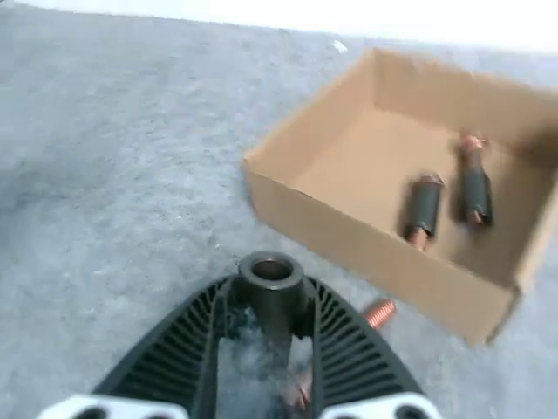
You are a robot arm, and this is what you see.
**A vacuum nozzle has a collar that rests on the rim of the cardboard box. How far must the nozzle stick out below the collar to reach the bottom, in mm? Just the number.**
49

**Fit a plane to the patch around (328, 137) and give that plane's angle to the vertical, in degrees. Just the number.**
3

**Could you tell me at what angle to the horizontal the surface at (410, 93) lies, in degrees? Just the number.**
89

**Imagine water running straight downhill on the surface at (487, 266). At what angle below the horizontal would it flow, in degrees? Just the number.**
1

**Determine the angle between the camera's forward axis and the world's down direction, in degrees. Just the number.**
44

